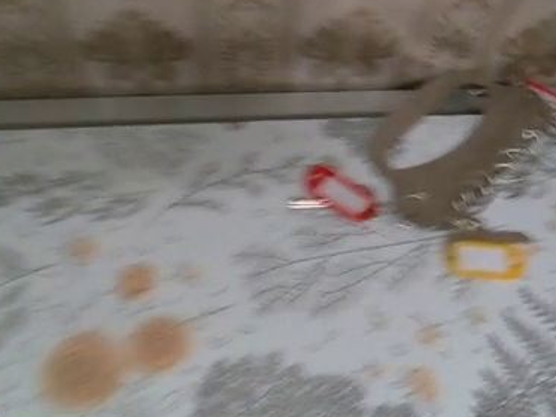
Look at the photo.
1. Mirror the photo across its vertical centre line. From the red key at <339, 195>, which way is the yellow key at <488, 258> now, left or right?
Left.
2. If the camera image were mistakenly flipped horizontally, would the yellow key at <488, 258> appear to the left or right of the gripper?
Left.
